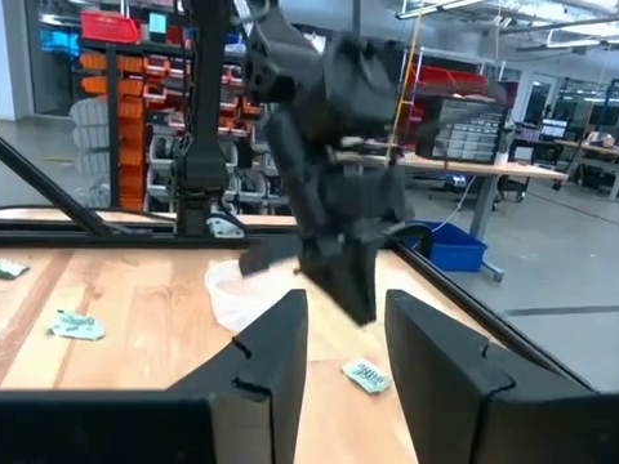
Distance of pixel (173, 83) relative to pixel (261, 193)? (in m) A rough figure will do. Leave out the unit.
0.7
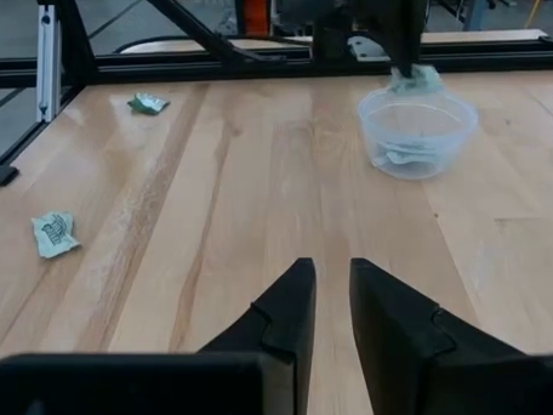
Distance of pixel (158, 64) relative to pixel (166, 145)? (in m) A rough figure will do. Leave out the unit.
0.2
